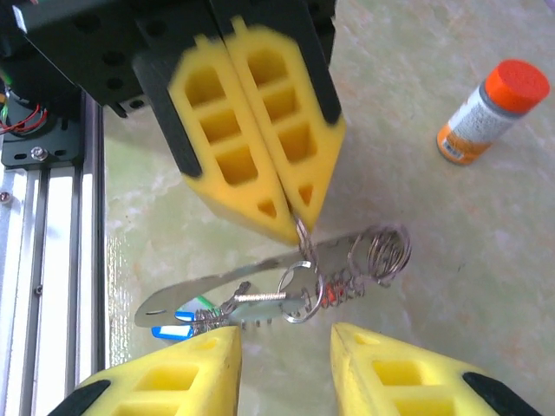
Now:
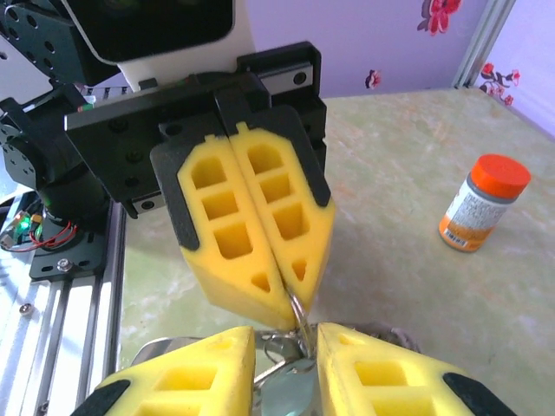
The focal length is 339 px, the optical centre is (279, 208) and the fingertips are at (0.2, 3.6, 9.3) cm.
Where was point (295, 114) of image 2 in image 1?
[302, 3]
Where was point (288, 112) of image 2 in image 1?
[294, 1]
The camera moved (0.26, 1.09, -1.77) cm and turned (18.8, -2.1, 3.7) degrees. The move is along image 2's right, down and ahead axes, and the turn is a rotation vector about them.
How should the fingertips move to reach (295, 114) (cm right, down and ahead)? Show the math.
Match in image 1: (302, 3)
Lens distortion: small, but the parallax is too slight for a reliable depth
Depth by eye ≈ 12.1 cm
Right of the camera = (x − centre x) × depth / focal length = (295 − 279) × 12.1 / 339 = 0.6 cm
Down from the camera = (y − centre y) × depth / focal length = (114 − 208) × 12.1 / 339 = -3.4 cm
Offset = (right, down, depth) − fingertips = (0.6, -3.4, 12.1) − (0.2, 3.6, 9.3) = (0.4, -7.0, 2.8) cm
Between the fingers? no
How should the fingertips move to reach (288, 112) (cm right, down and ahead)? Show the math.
Match in image 1: (294, 1)
Lens distortion: small
With the camera's turn undone = (294, 1) rotated by (-18.8, 2.1, -3.7) degrees = (295, 131)
Shift in y = 131 − 112 = 19 px
Pixels from centre = 131 − 208 = -77 px
Depth = (focal length × move down − pixels from centre × move ahead) / shift = (339 × 1.09 − (-77) × (-1.77)) / 19 = (369.51 − 136.29) / 19 = 233.22 / 19 = 12.3 cm
Right of the camera = (x − centre x) × depth / focal length = (288 − 279) × 12.3 / 339 = 0.3 cm
Down from the camera = (y − centre y) × depth / focal length = (112 − 208) × 12.3 / 339 = -3.5 cm
Offset = (right, down, depth) − fingertips = (0.3, -3.5, 12.3) − (0.2, 3.6, 9.3) = (0.1, -7.1, 3.0) cm
Between the fingers? no
